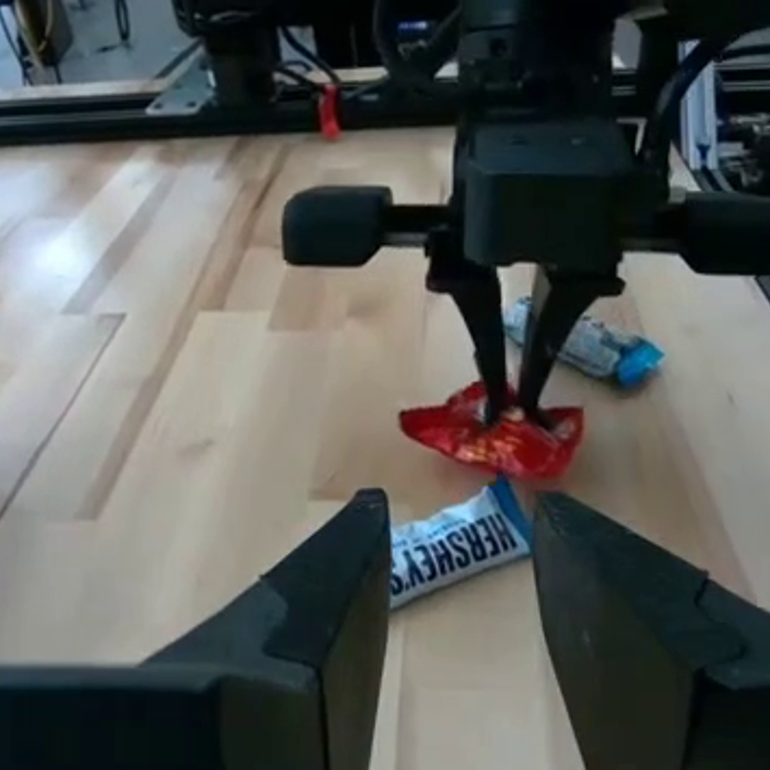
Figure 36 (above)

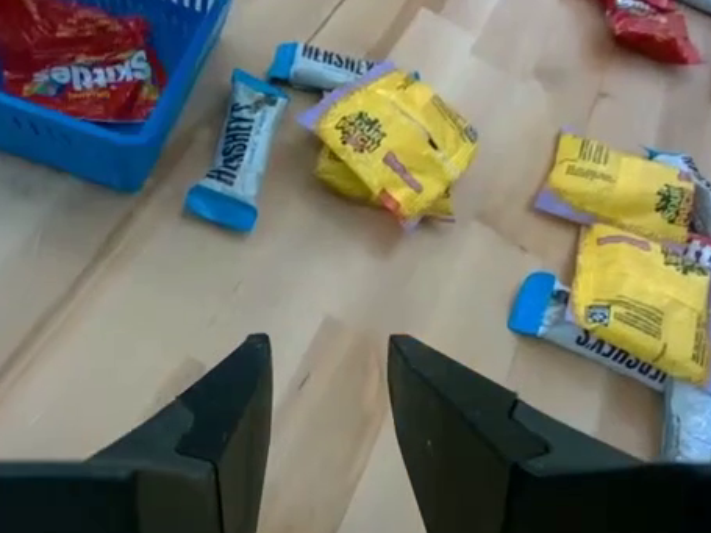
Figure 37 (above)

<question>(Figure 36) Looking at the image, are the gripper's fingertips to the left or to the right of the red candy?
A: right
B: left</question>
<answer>B</answer>
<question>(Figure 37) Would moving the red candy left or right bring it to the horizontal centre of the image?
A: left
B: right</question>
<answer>B</answer>
